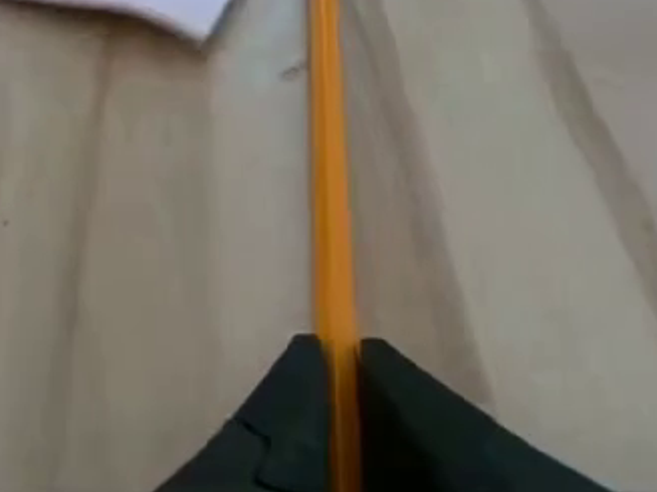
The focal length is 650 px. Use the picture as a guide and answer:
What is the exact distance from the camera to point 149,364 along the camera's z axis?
107mm

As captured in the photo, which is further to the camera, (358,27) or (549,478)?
(358,27)

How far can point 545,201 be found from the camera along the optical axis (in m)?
0.123

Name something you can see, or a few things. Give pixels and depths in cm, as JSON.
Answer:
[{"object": "pencil", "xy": [326, 173], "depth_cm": 12.3}]

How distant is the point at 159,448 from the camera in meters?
0.100

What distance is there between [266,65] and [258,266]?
0.049 metres

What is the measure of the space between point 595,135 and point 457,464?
0.087 metres

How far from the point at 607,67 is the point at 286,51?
0.066m

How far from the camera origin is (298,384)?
0.084m

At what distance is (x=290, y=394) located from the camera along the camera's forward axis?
81 millimetres

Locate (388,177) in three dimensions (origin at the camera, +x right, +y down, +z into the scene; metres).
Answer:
(0.011, -0.013, 0.126)

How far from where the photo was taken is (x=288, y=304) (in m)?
0.114

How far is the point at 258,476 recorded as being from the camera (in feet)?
0.198

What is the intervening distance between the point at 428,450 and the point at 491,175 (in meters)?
0.071

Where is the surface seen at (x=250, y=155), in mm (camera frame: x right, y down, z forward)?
(-16, -18, 129)

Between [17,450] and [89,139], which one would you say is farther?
[89,139]

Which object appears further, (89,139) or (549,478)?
(89,139)

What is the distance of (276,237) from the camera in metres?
0.120
